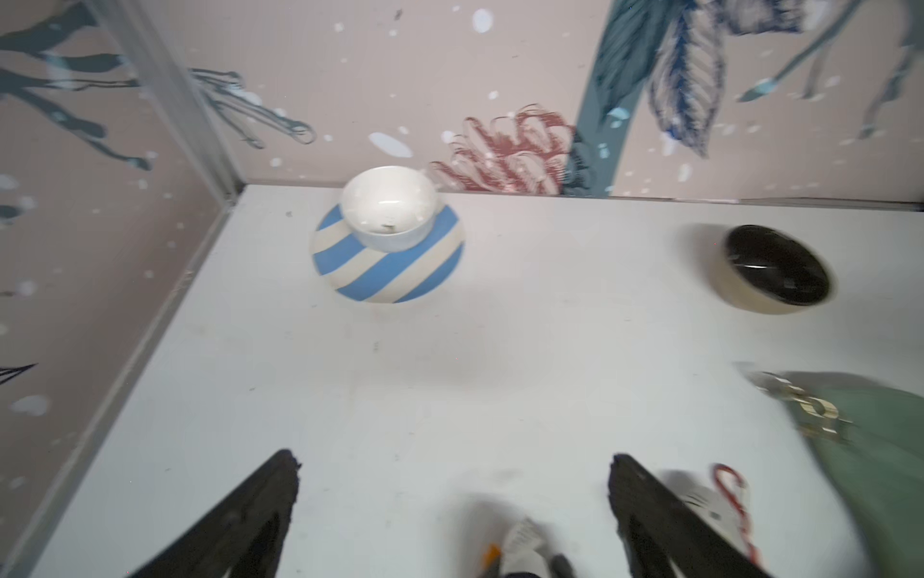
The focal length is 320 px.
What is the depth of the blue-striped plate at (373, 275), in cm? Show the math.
True size ~ 19.4 cm
Edges: (312, 253), (460, 254)
Size in the image = sqrt((460 - 312)**2 + (254 - 253)**2) = 148 px
Depth = focal length * true size / size in the image = 320 * 19.4 / 148 = 41.9 cm
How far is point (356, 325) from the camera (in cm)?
37.7
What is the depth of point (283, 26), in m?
0.388
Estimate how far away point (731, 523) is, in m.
0.260
